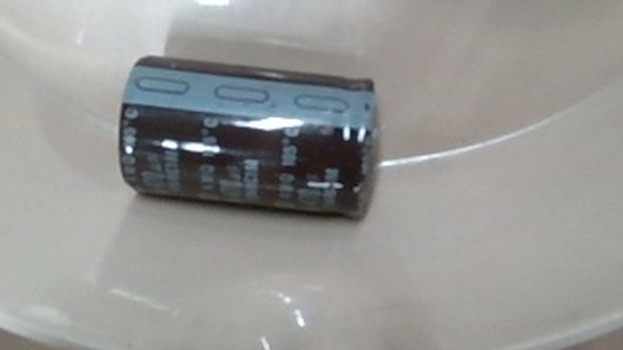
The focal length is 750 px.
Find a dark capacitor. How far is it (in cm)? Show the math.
Position in the image: (250, 135)
Endpoints: (120, 124), (378, 151)
Apparent size = sqrt((378 - 120)^2 + (151 - 124)^2) = 259 px
Actual size ≈ 5.6 cm
Distance = focal length * actual size / apparent size = 750 * 5.6 / 259 = 16.2 cm
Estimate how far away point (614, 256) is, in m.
0.147
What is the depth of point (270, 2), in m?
0.175
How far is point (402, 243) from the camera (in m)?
0.165
